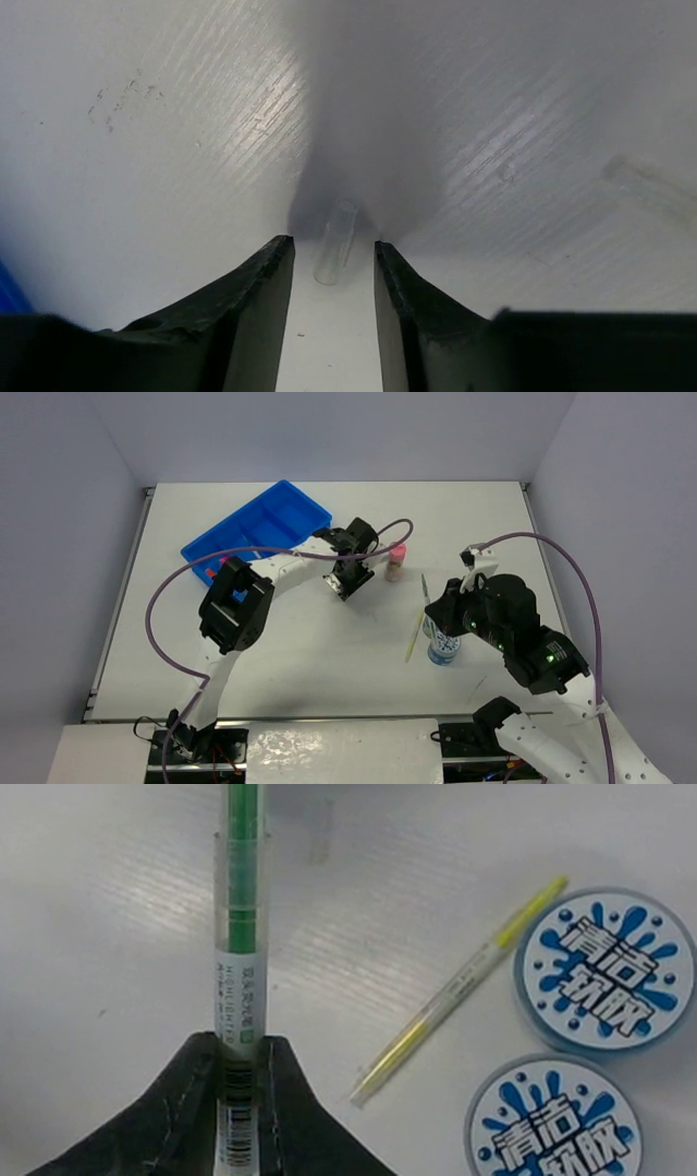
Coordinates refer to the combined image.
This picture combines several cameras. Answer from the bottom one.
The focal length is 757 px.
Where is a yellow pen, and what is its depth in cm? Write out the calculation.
Location: (459, 990)
Edge pixels: (350, 1101), (566, 877)
Span in pixels = √((566 − 350)² + (1101 − 877)²) = 311 px
True span ≈ 14.5 cm
Depth = focal length × true span / span in pixels = 757 × 14.5 / 311 = 35.3 cm
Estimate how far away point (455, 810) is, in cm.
37.1
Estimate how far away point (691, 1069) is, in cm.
32.0
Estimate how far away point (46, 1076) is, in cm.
41.6
